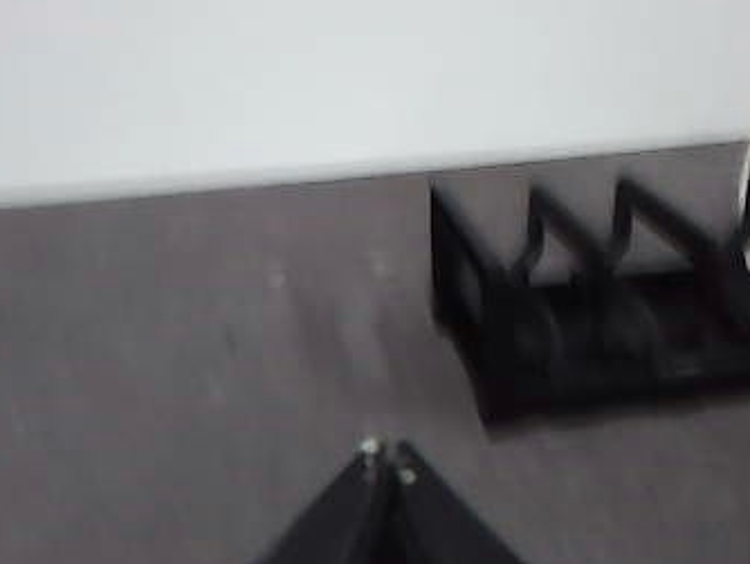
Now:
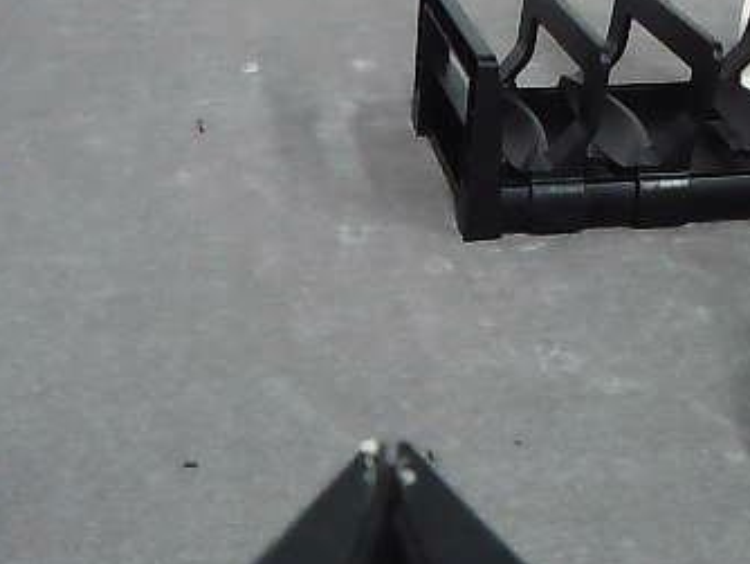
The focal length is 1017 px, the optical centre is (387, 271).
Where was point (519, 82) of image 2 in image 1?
[532, 279]
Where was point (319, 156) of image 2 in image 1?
[343, 361]
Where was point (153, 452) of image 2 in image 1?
out of view
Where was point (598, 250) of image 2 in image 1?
[618, 439]
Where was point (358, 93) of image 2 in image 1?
[380, 296]
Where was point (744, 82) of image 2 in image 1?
[748, 264]
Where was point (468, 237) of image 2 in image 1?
[490, 430]
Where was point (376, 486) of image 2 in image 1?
on the gripper
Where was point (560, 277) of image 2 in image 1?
[582, 469]
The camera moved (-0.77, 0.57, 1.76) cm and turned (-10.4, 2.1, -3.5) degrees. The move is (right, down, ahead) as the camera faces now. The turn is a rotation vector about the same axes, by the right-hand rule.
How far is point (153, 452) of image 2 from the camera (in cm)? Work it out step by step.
In image 1: out of view, so can't triangulate
Estimated depth ≈ 30.9 cm
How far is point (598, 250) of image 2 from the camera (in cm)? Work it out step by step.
In image 1: (618, 439)
Lens distortion: small
With the camera's turn undone = (618, 439) rotated by (10.4, -2.1, 3.5) degrees = (571, 265)
Parallax in x = 571 - 598 = -27 px
Pixels from centre = 571 - 387 = 184 px
Depth = (focal length × move right - pixels from centre × move ahead) / parallax = (1017 × (-0.77) - 184 × 1.76) / (-27) = (-783.09 - 323.84) / (-27) = -1106.93 / (-27) = 41.0 cm
